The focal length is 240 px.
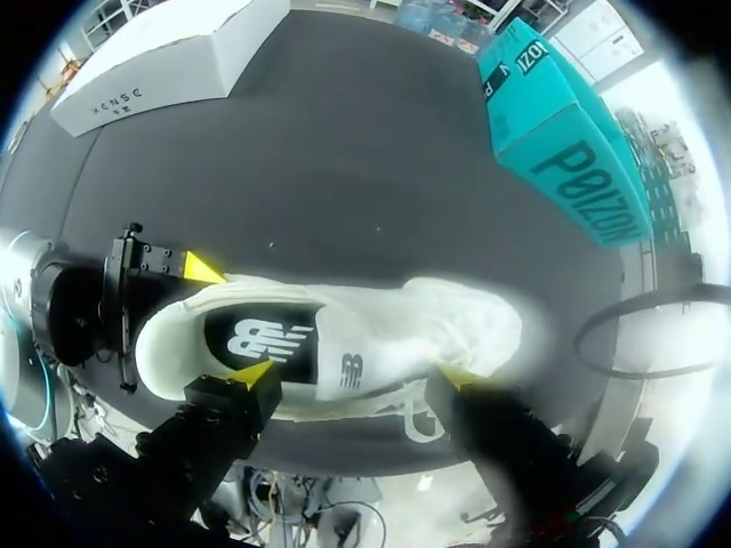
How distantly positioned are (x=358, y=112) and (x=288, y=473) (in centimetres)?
40.3

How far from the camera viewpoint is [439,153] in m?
0.24

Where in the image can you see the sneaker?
[343,344]

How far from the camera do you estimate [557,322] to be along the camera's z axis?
0.27 m

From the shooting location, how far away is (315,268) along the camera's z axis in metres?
0.21

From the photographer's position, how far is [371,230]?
219 millimetres

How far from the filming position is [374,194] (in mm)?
222

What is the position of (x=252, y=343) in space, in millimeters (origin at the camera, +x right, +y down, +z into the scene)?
(-74, 47, 154)

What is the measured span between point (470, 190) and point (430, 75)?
0.660ft

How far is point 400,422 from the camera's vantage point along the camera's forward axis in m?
0.21

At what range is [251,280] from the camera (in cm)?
19.4

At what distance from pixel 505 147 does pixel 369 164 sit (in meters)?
0.18

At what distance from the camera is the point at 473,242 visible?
0.24m

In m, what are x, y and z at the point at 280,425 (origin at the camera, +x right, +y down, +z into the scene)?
(-0.074, 0.141, 0.189)

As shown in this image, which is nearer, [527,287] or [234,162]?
[234,162]

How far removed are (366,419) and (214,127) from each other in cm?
34.7

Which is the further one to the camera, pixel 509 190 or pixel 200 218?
pixel 509 190

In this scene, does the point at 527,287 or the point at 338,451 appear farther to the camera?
the point at 527,287
